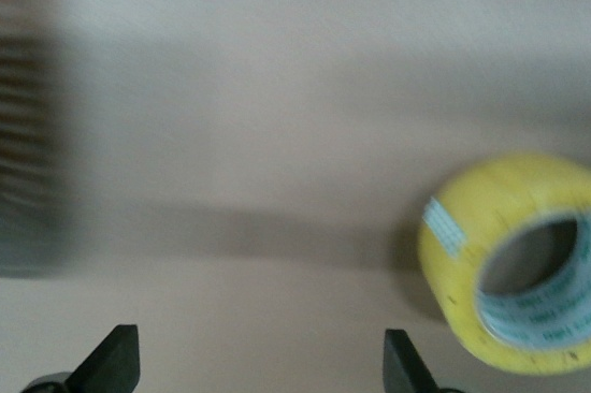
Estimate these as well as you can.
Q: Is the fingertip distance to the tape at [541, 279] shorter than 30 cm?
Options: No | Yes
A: Yes
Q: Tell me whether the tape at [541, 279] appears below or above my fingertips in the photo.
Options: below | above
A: above
